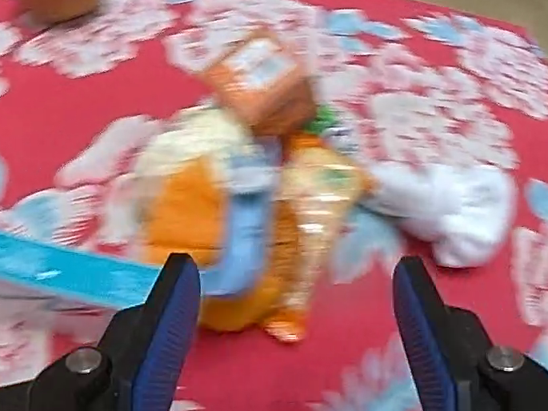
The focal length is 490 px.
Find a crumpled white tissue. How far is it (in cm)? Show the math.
Position in the image: (456, 206)
Opposite edges: (436, 262), (440, 164)
Size in pixels = √((440 - 436)² + (262 - 164)²) = 98 px
True size ≈ 5.2 cm
Distance = focal length × true size / size in pixels = 490 × 5.2 / 98 = 26.0 cm
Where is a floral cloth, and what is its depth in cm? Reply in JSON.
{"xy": [3, 74], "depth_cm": 27.1}
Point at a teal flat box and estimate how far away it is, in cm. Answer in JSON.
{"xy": [52, 265], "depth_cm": 15.5}
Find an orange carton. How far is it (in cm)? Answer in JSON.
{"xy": [259, 82], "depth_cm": 24.1}
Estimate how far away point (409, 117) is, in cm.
33.7
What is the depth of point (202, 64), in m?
0.32
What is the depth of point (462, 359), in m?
0.08
